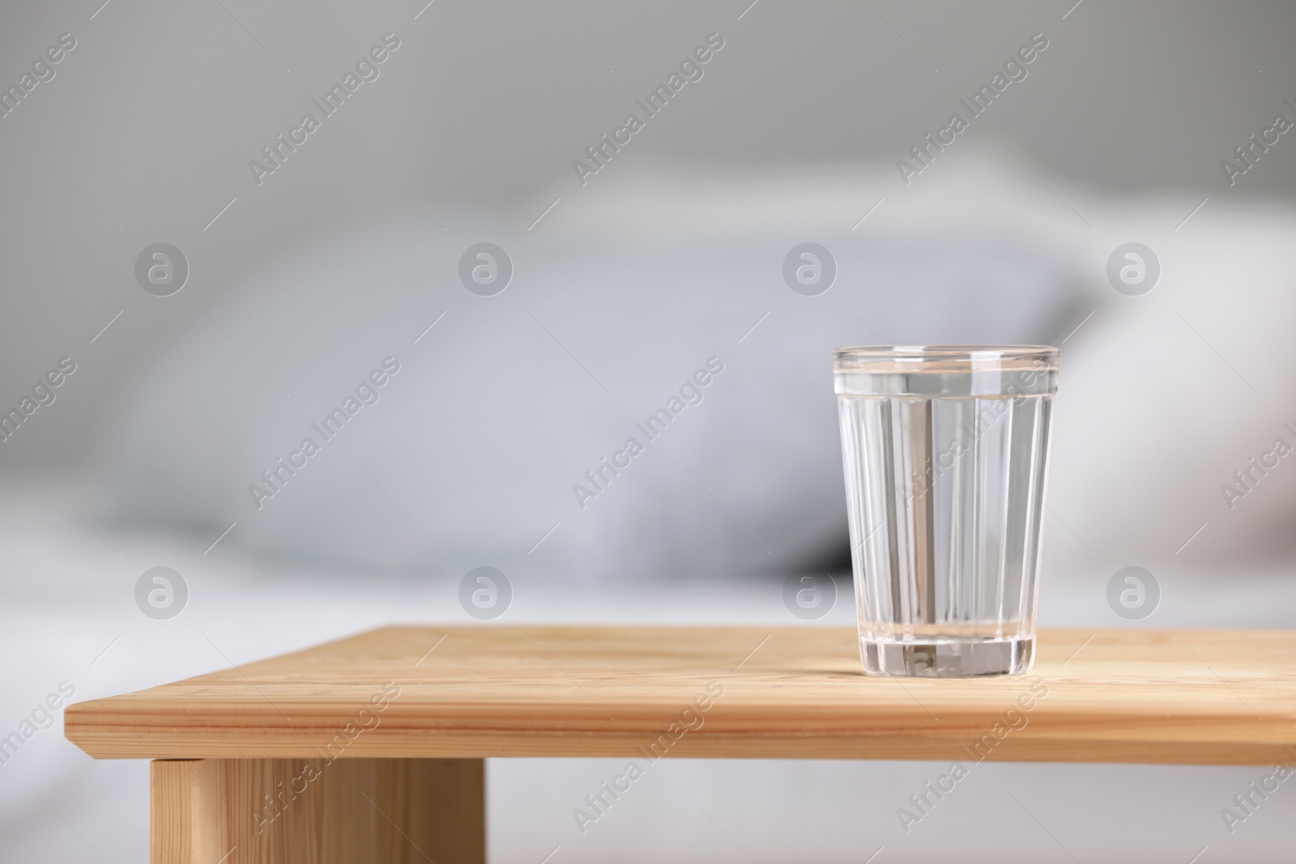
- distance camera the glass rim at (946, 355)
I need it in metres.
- approximately 0.548 m
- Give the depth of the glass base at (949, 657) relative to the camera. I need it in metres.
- approximately 0.551 m
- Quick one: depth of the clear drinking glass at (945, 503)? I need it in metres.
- approximately 0.551 m
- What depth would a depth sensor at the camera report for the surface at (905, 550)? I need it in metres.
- approximately 0.552 m
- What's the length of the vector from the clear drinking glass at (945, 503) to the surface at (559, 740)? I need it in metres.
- approximately 0.144 m
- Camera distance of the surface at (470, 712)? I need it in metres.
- approximately 0.520 m
